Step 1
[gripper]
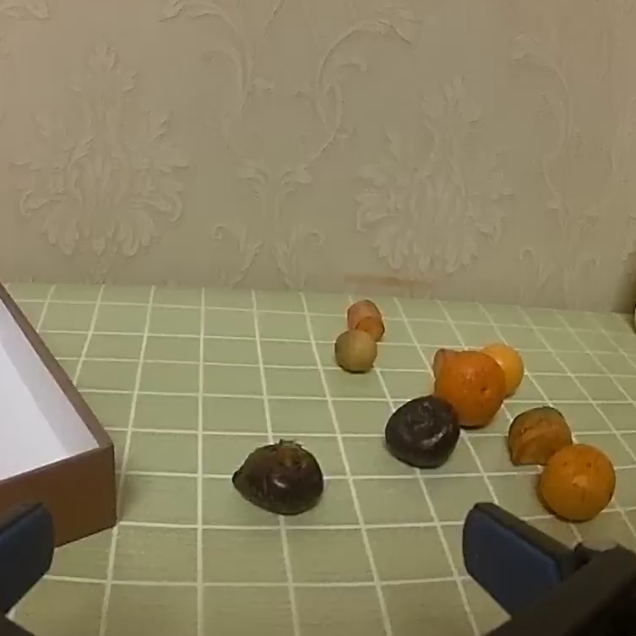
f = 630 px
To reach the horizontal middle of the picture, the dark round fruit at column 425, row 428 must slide left.
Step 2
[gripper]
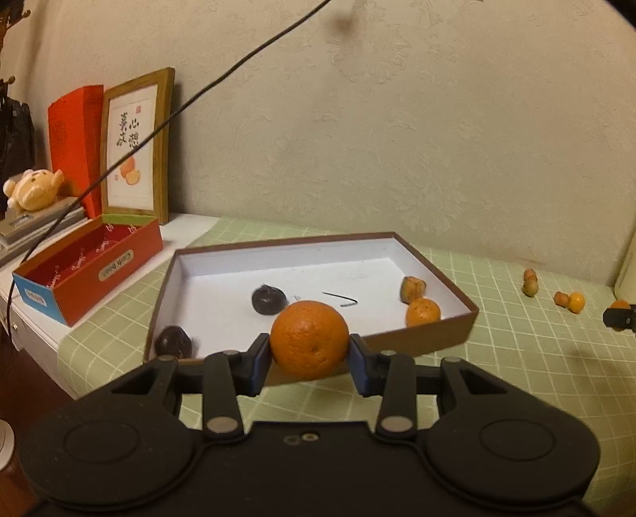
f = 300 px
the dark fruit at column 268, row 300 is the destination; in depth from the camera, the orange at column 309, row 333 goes farther
